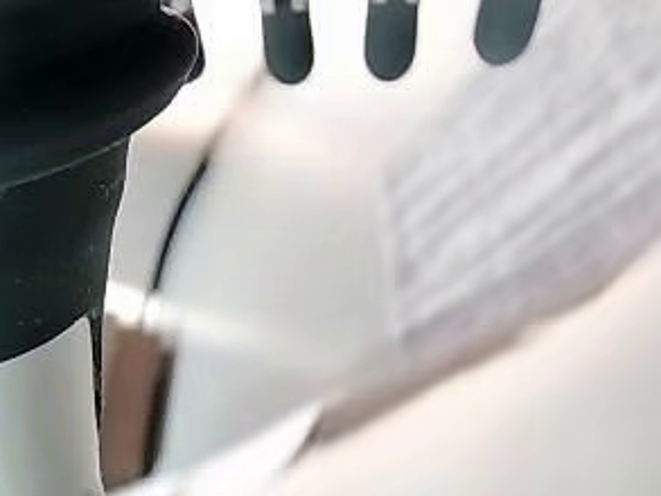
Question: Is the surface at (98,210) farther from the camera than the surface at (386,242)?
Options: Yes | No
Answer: No

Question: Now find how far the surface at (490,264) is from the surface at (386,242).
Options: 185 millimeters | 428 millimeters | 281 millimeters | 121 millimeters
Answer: 281 millimeters

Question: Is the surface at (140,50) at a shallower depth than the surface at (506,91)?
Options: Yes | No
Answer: Yes

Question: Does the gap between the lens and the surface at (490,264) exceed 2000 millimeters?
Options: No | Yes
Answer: No

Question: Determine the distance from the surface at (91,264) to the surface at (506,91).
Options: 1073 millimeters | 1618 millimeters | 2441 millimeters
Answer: 1073 millimeters

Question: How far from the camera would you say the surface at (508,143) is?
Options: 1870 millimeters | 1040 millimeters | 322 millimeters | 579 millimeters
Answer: 1040 millimeters

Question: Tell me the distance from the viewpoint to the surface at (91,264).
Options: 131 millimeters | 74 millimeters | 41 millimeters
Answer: 74 millimeters

